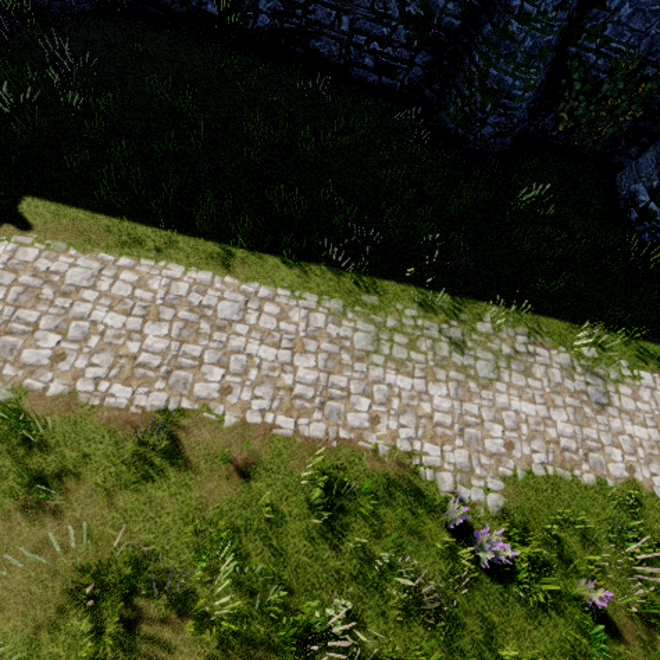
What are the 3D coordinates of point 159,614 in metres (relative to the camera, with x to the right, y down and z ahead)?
(-2.18, 3.65, 6.07)

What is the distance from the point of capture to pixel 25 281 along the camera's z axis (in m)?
8.27

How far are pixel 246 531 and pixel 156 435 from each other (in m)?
2.11

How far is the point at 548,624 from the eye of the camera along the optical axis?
726 cm

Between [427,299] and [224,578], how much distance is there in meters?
6.70

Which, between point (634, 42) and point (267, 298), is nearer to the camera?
point (267, 298)

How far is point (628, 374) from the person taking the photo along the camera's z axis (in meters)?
10.3

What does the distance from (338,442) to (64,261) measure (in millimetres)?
6150

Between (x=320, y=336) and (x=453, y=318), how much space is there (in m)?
3.22

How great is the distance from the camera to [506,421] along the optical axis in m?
8.97

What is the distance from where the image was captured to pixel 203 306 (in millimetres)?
8788

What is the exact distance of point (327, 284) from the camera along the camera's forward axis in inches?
383

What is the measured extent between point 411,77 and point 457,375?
10.5m

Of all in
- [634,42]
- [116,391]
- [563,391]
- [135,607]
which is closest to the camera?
[135,607]

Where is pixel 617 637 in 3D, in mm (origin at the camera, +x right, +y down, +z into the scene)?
(4787, 5082, 7388)

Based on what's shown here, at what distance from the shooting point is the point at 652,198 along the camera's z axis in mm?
13318

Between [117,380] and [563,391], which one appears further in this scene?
[563,391]

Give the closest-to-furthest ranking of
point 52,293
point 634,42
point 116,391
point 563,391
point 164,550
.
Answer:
point 164,550
point 116,391
point 52,293
point 563,391
point 634,42

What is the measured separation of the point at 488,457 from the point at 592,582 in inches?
95.8

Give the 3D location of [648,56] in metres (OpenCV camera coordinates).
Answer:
(9.60, -8.26, 12.45)

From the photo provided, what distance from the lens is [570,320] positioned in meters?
10.8

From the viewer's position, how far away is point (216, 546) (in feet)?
22.0

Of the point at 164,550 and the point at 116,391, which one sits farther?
the point at 116,391
